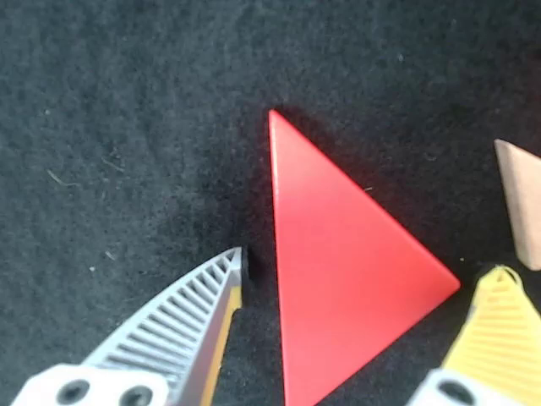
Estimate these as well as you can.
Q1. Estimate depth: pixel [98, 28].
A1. 94mm

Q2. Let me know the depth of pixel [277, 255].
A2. 107mm

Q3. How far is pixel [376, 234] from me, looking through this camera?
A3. 104mm

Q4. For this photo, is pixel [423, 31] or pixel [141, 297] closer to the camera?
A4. Pixel [423, 31]

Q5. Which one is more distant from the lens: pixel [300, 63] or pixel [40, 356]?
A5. Pixel [40, 356]

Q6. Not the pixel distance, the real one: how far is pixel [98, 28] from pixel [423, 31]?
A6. 77mm

